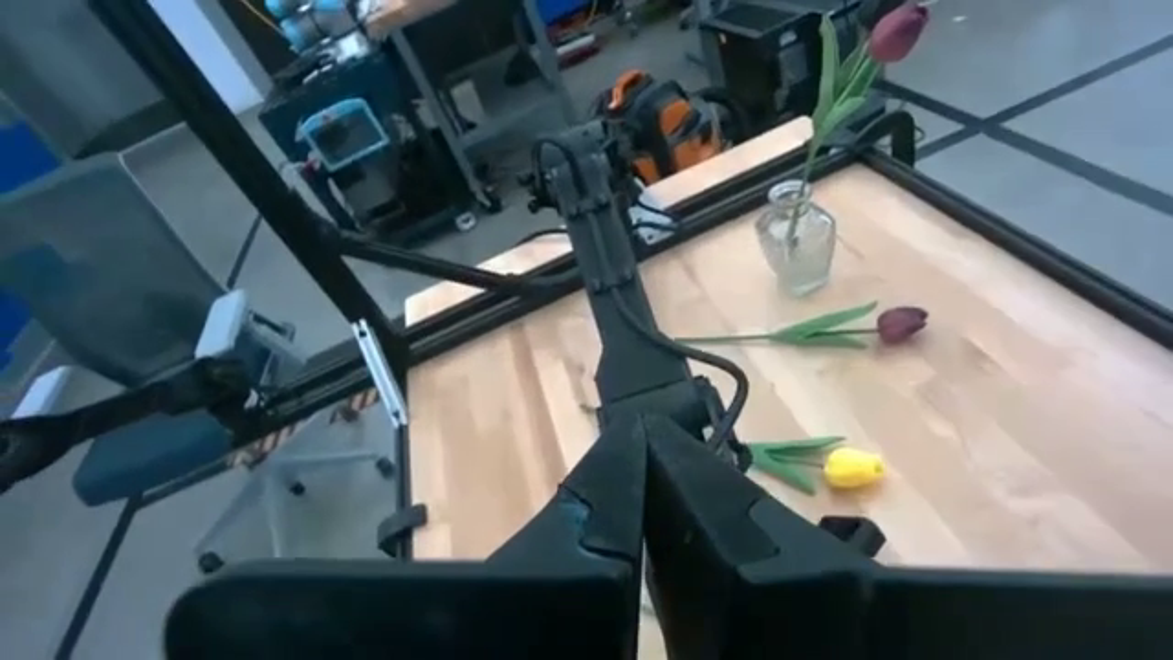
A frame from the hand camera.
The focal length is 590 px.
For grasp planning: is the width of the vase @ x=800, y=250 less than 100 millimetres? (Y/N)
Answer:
Y.
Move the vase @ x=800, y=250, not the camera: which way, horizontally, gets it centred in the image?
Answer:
Left.
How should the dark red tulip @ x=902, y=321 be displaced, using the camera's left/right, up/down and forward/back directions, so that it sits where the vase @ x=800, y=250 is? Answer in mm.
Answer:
78 millimetres to the left, 82 millimetres up and 71 millimetres forward.
